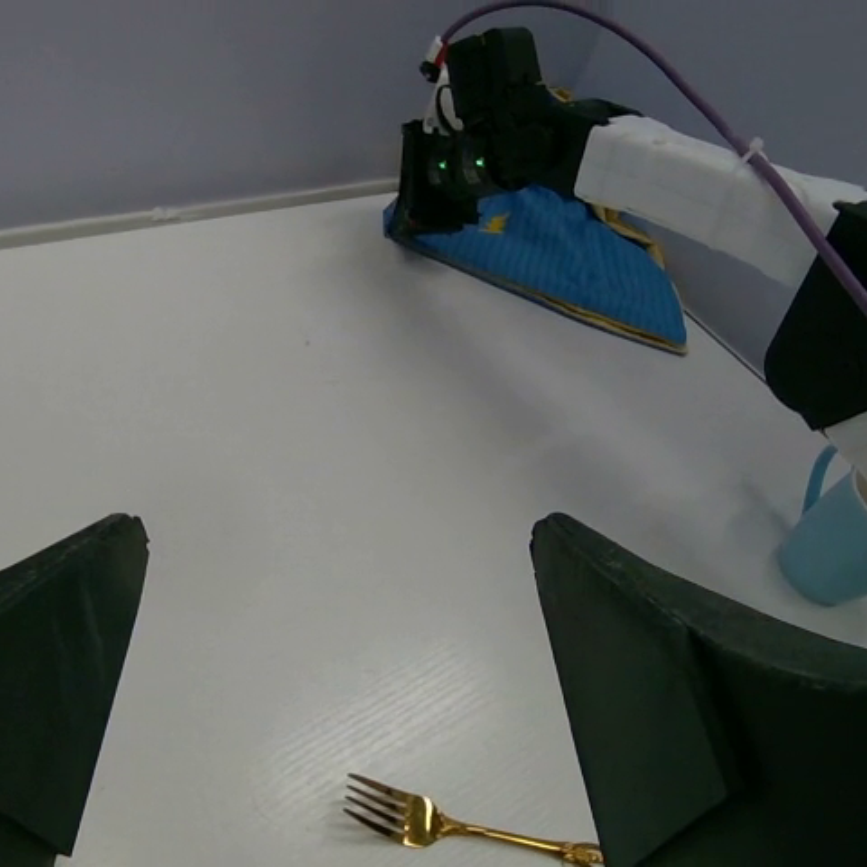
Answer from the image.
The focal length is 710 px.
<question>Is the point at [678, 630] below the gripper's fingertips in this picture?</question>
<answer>yes</answer>
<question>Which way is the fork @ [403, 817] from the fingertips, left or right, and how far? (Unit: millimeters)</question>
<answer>right: 26 millimeters</answer>
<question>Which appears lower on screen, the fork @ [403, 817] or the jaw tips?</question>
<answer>the fork @ [403, 817]</answer>
